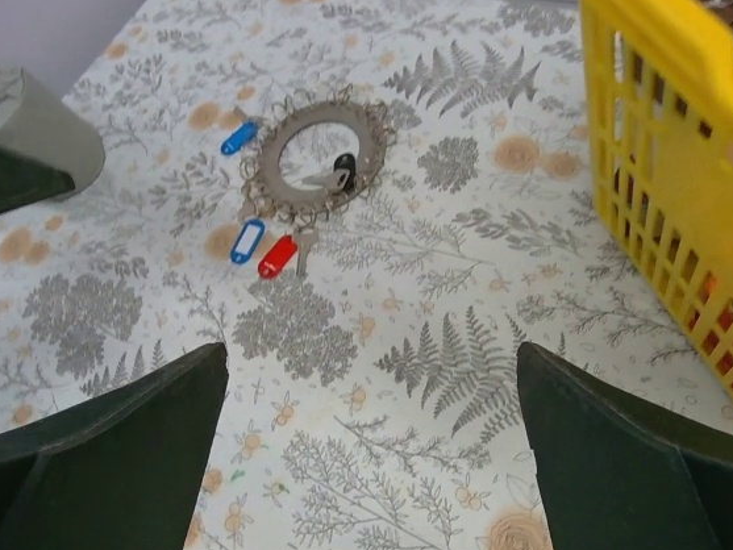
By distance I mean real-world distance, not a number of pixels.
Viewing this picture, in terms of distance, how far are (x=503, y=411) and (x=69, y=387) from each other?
0.40 meters

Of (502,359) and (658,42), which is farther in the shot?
(502,359)

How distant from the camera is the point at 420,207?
1.522 feet

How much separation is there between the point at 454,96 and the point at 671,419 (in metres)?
0.47

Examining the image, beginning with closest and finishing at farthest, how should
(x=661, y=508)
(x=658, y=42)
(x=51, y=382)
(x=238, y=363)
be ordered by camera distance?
(x=661, y=508) → (x=658, y=42) → (x=238, y=363) → (x=51, y=382)

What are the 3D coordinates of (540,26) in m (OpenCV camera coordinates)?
(0.174, -0.248, 0.518)

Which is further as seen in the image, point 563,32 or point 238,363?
point 563,32

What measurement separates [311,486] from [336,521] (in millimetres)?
32

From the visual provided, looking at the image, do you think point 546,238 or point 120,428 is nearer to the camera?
point 120,428

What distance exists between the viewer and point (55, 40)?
0.72 meters

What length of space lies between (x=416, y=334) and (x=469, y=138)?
19.5cm

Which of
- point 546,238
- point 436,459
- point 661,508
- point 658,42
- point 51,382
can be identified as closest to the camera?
point 661,508

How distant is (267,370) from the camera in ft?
1.43

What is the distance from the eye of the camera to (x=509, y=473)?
349 millimetres

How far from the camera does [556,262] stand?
0.41 meters

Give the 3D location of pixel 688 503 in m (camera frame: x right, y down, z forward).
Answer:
(0.042, 0.030, 0.066)

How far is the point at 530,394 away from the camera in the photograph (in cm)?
13.4

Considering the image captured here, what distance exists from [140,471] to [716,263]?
10.72 inches

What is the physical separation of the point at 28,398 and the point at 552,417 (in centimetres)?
53.5

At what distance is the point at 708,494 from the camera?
0.203 ft

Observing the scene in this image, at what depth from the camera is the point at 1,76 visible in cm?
53.8

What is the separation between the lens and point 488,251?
42.6 centimetres

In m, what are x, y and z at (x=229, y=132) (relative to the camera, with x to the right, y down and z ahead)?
(-0.151, -0.158, 0.578)
